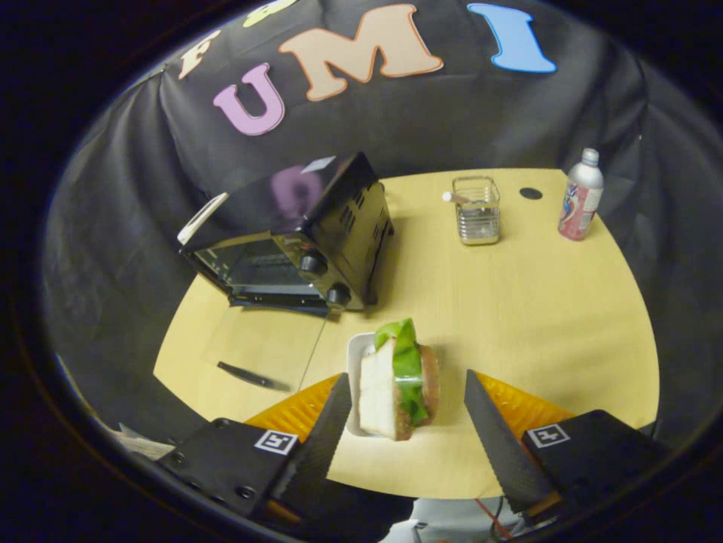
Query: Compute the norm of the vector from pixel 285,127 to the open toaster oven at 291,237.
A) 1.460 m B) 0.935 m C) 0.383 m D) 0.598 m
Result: D
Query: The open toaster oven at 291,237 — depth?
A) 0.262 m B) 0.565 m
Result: A
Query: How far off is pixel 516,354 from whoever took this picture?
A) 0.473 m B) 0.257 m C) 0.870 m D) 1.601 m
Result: B
